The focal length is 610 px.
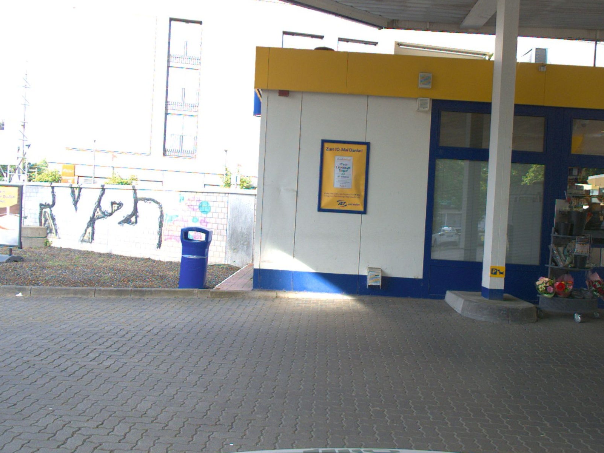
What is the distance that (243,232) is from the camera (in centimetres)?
1416

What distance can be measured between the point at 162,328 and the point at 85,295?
273 centimetres

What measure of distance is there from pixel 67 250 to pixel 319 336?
41.0 feet

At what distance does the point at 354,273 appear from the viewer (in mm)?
9261

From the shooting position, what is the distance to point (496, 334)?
23.4ft

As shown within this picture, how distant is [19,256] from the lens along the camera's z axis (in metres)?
14.6

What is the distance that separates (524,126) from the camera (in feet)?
30.2

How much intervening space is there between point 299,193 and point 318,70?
1777mm

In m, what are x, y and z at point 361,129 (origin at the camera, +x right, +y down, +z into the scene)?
(0.91, -1.40, 9.18)

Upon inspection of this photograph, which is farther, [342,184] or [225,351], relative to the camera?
[342,184]

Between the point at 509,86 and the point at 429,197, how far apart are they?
1.93 metres

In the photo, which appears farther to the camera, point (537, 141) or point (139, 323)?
point (537, 141)

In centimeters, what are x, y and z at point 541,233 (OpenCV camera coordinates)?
(367, 10, 923)

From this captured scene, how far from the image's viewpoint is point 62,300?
30.0 feet

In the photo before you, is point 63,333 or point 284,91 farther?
point 284,91

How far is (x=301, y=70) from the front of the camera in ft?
29.9

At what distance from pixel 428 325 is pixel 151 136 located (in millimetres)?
34169

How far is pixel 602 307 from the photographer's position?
29.7 feet

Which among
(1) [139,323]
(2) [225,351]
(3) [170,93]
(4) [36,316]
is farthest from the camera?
(3) [170,93]

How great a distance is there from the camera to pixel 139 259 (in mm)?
15577

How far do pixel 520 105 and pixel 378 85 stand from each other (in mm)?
2185

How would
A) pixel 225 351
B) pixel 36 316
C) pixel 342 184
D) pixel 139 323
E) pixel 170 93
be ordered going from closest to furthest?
pixel 225 351, pixel 139 323, pixel 36 316, pixel 342 184, pixel 170 93

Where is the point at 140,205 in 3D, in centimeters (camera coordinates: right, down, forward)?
(-422, -54, 1606)
